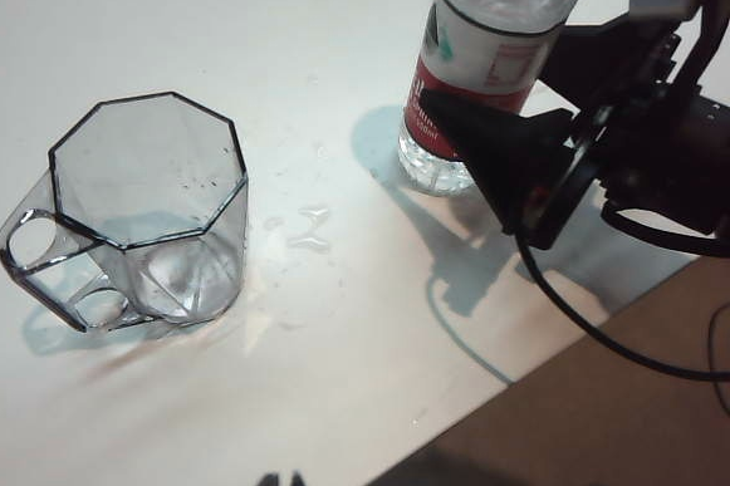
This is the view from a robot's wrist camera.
Sliding the bottle near [496, 16] straight sideways in the image until it meets the mug, which direction would it travel: left or right?
left

In the camera's view, which way would the bottle near [496, 16] need to slide to line up with the mug: right or left?
left

If y grows downward from the top of the photo, does the bottle near [496, 16] have a bigger y than the mug?
no

